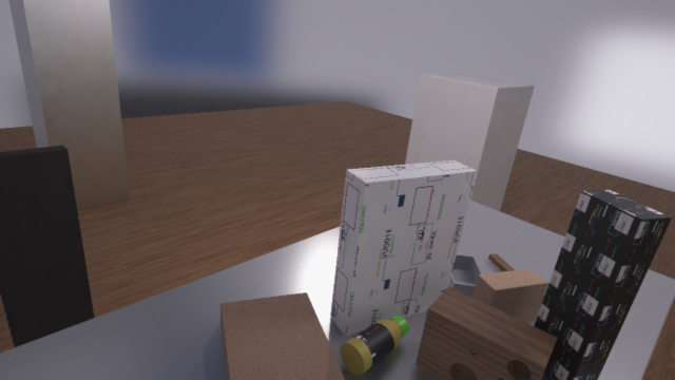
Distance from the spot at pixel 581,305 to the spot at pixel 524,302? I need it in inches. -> 5.5 inches
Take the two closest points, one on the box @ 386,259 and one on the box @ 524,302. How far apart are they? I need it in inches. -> 1.5 inches
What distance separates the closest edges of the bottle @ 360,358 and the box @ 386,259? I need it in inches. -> 0.6 inches
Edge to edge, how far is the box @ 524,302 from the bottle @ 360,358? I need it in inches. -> 5.1 inches
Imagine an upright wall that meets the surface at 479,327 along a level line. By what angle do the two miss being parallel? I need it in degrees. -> 89 deg
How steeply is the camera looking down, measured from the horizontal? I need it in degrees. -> 22 deg
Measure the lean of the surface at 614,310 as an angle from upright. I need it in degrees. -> 0 deg
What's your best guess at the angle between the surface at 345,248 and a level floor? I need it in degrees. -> 90 deg
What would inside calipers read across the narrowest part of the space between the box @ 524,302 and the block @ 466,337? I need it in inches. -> 2.8 inches
